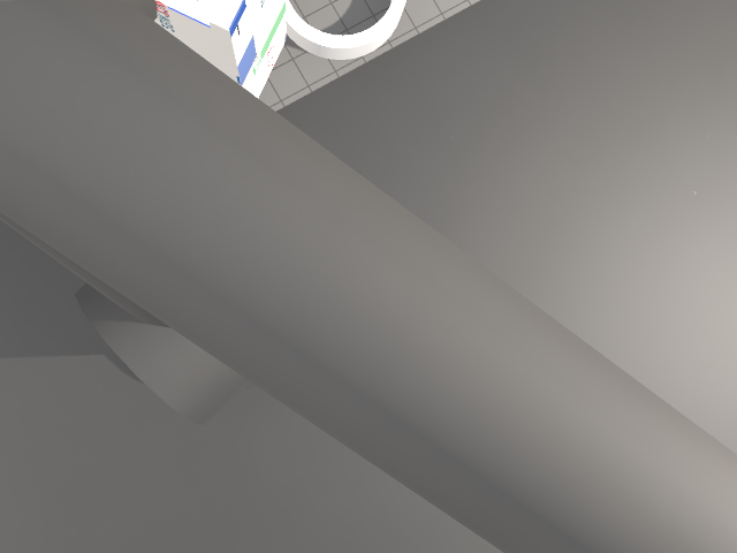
point (412, 388) z distance from camera (inches): 8
distance from point (501, 297) to point (661, 191) (inches): 16
line length point (109, 81) to point (666, 494) (inches): 7
